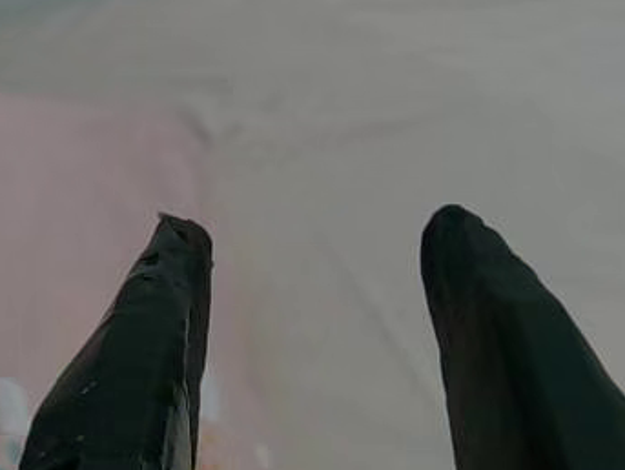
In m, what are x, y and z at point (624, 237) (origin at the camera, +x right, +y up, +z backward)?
(0.210, -0.001, -0.529)

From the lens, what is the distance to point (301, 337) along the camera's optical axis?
488 millimetres

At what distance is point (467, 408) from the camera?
8.5 centimetres

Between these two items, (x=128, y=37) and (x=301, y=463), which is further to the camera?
(x=128, y=37)

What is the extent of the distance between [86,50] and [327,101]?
10.51 inches

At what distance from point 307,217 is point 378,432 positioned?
17.2 cm

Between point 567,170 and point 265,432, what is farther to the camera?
point 567,170

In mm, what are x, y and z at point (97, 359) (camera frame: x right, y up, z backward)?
(-21, -12, -72)

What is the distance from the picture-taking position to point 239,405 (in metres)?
0.387

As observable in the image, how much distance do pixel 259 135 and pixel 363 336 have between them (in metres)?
0.210

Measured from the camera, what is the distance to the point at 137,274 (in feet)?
0.293

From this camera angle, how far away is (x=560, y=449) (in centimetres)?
6.8

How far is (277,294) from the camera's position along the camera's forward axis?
1.671 feet

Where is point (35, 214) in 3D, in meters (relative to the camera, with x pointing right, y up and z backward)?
(-0.140, 0.010, -0.364)

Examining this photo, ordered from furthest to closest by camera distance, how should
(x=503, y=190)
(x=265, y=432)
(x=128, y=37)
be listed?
(x=128, y=37), (x=503, y=190), (x=265, y=432)

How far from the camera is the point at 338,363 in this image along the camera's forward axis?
475mm

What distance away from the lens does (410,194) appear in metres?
0.565

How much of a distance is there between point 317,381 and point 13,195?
0.704ft

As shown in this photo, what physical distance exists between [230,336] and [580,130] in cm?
34.0

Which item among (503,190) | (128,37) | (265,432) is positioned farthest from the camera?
(128,37)

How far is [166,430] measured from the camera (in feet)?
0.218

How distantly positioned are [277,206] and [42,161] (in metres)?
0.202

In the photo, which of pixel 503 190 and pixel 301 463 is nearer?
pixel 301 463
